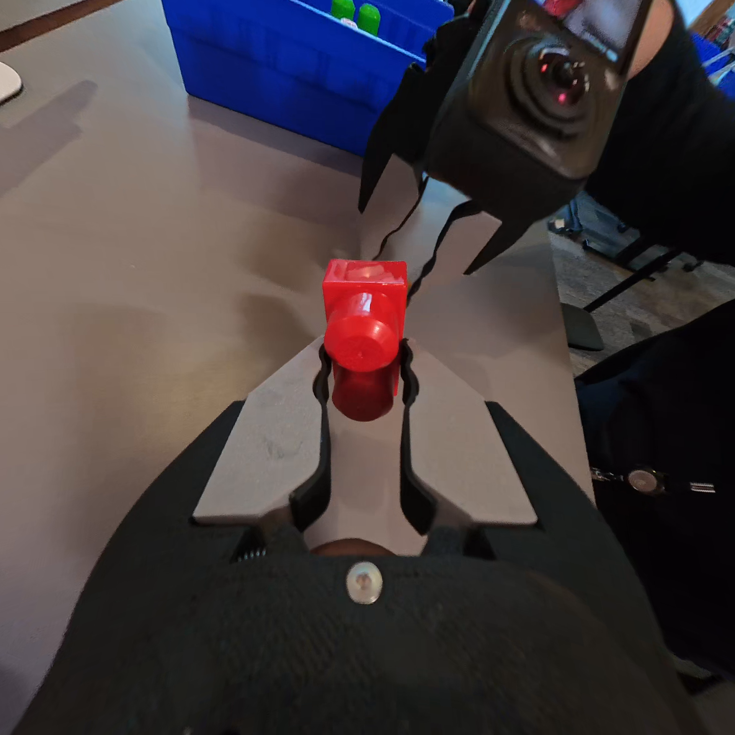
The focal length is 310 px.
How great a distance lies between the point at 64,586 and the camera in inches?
5.48

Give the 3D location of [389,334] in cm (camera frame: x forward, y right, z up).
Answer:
(10.5, 0.7, 1.1)

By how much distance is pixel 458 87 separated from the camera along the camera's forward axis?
74 millimetres

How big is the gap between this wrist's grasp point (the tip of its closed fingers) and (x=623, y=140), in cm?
27.5

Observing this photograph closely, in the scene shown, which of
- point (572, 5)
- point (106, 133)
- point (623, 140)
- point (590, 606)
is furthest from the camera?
point (106, 133)

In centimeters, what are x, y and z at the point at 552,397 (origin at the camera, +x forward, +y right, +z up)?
(28.2, 16.9, -2.8)

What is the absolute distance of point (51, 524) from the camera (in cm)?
14.7

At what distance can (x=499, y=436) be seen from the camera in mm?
82

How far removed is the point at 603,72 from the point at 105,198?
30.9 centimetres

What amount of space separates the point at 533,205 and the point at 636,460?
376 mm

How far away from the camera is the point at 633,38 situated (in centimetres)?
8.0

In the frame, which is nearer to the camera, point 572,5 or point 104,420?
point 572,5

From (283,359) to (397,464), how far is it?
108 millimetres

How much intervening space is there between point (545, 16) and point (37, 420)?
0.851ft

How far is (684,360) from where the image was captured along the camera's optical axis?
1.117 feet

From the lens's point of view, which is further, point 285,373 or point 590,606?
point 285,373

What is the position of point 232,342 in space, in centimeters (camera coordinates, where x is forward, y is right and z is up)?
(21.5, -9.4, 1.7)

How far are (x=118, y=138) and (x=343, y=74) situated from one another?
209 millimetres

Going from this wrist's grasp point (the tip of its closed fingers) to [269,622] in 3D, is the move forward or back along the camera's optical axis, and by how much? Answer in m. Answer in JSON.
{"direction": "back", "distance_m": 0.107}

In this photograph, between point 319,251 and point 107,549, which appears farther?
point 319,251

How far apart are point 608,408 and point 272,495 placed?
0.45m

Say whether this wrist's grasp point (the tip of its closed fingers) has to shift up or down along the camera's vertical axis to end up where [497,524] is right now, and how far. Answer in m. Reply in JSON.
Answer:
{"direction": "down", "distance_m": 0.046}

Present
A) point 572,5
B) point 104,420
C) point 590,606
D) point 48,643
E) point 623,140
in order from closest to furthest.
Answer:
point 590,606
point 572,5
point 48,643
point 104,420
point 623,140

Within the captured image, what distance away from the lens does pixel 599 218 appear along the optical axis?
89.89 inches

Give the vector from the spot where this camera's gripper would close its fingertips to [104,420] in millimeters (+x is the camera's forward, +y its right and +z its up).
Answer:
(19, -146, -44)

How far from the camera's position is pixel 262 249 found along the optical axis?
10.21 inches

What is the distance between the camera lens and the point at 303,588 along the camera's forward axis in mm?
49
